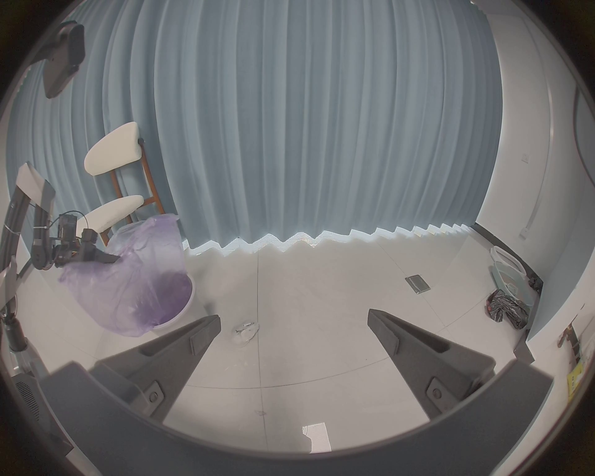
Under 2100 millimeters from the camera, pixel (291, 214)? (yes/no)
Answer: yes
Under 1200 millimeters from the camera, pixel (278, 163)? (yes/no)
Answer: yes
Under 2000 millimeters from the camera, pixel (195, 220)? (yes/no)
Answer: yes
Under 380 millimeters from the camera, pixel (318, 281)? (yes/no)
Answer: no
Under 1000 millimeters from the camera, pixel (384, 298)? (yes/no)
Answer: yes
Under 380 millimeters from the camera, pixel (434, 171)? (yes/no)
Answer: no
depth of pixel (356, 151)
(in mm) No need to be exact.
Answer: 742 millimeters
